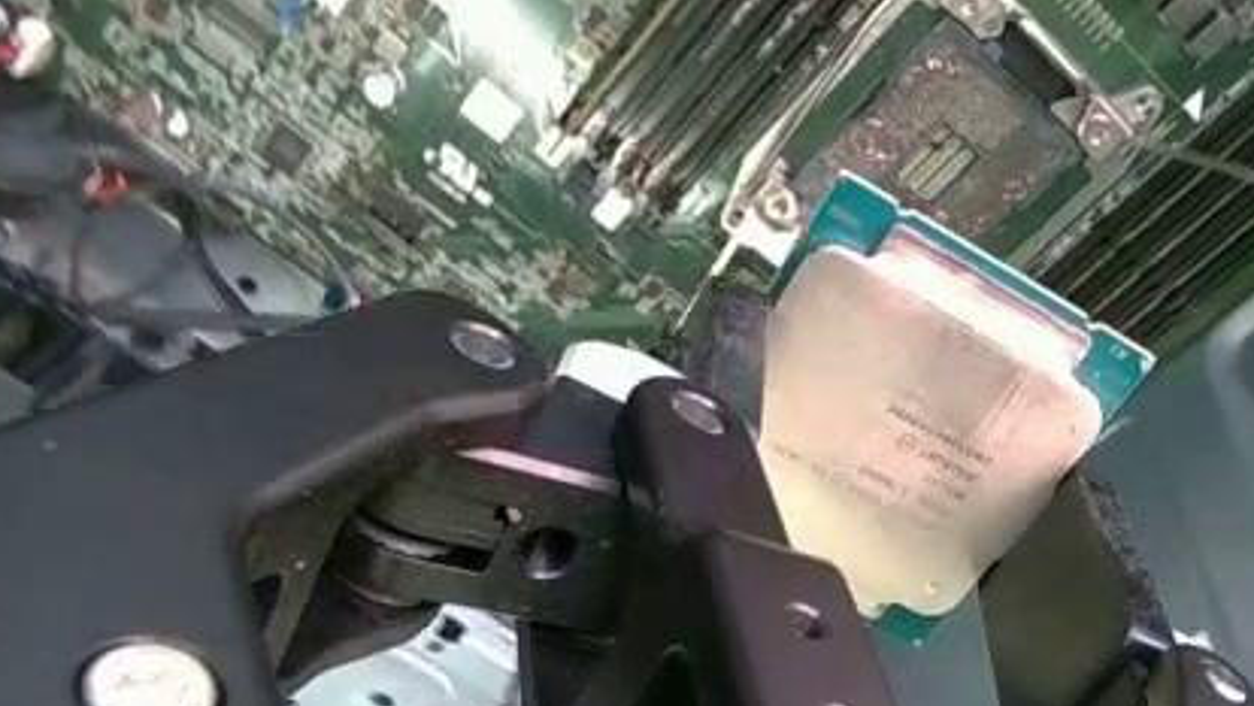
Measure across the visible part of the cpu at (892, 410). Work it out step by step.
Real size ≈ 4.2 cm
Endpoints: (764, 330), (1044, 505)
Size in the image = sqrt((1044 - 764)^2 + (505 - 330)^2) = 330 px
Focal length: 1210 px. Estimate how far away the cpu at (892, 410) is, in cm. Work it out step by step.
Distance = focal length * real size / size in the image = 1210 * 4.2 / 330 = 15.4 cm
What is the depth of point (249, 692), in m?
0.06
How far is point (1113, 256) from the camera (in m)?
0.33
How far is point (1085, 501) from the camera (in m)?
0.15
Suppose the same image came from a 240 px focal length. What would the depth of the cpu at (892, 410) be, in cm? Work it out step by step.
Distance = focal length * real size / size in the image = 240 * 4.2 / 330 = 3.1 cm
